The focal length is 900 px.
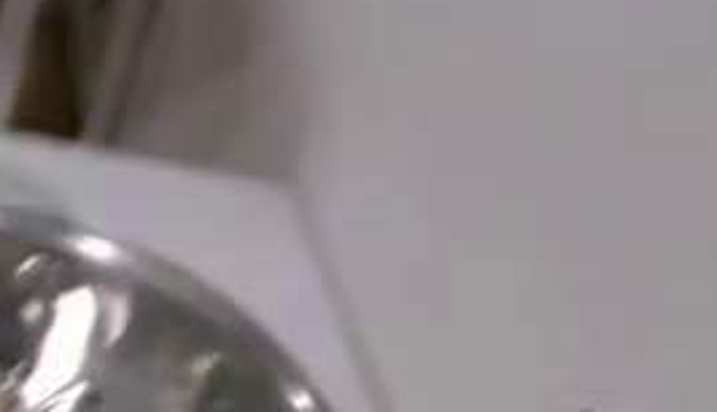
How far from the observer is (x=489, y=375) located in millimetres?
655

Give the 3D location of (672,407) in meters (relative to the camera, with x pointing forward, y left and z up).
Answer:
(0.500, -0.178, -0.115)

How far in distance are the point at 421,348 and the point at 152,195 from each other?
276 mm

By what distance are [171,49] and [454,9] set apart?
2.843 ft

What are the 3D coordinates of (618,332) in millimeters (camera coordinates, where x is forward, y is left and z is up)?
(546, -160, -78)

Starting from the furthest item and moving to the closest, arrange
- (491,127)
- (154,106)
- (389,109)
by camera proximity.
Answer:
(154,106), (389,109), (491,127)

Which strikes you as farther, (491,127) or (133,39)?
(133,39)

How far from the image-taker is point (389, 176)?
832 mm

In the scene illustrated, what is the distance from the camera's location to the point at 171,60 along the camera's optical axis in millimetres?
1527

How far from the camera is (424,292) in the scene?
2.446 feet

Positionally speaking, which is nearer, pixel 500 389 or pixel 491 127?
pixel 500 389

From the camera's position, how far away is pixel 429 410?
2.329 feet

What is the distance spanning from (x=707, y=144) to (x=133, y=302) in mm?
330

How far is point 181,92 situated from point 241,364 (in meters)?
1.071

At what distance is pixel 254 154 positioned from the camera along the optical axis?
113.5 cm

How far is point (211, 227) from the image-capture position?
80.1cm

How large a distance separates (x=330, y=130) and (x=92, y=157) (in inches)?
10.02

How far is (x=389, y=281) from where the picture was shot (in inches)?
31.53

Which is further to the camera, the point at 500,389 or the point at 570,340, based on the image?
the point at 500,389

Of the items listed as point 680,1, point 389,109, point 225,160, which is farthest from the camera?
point 225,160

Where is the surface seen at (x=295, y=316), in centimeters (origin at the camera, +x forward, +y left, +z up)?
(75.1, 5.3, -9.3)

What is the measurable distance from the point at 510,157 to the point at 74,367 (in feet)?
1.209

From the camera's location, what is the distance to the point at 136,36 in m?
1.641
